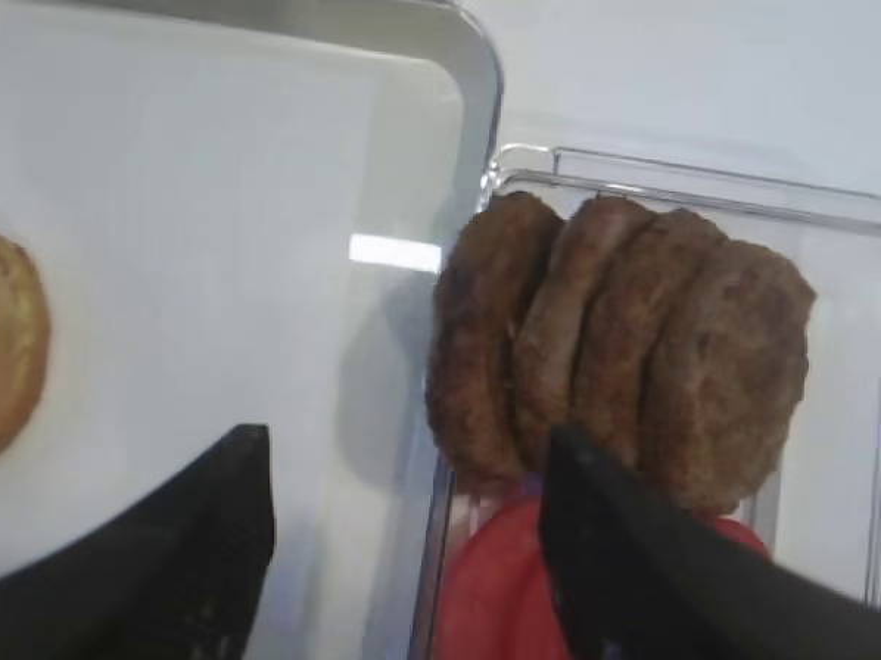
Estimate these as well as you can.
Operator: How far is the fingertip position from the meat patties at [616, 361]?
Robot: About 8.9 cm.
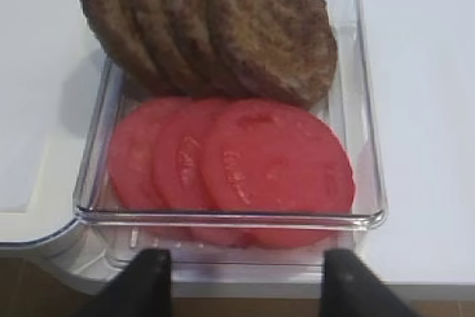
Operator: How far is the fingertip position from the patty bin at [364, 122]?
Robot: About 25.2 cm.
